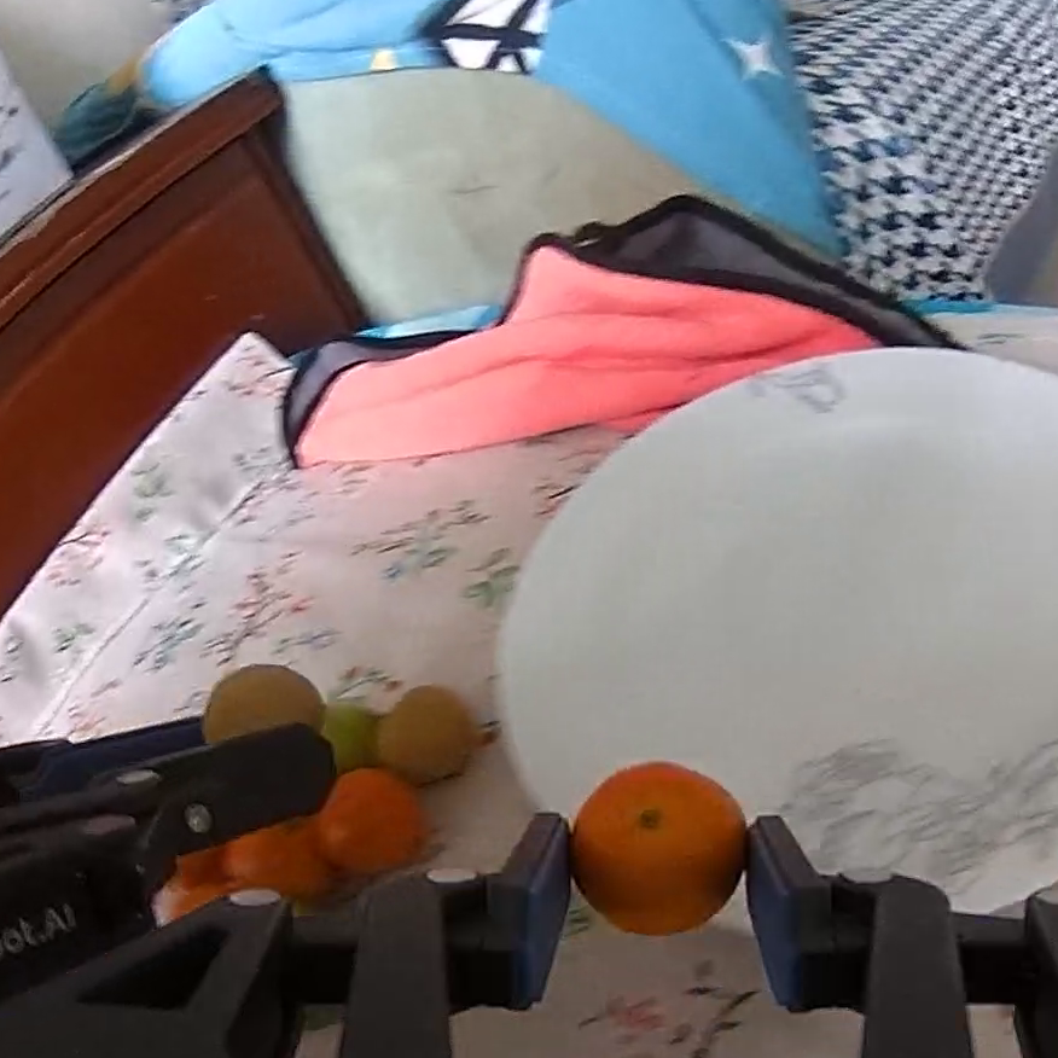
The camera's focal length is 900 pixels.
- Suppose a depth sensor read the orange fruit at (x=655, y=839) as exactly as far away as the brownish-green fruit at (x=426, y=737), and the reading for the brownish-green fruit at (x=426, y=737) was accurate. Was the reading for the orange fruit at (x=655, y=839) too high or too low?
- Too high.
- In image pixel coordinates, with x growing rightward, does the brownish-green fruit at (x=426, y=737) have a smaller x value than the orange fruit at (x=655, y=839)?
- Yes.
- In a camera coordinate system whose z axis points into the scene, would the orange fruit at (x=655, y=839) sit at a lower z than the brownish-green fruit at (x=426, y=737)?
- Yes.
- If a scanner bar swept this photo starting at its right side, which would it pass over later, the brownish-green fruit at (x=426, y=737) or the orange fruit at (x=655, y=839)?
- The brownish-green fruit.
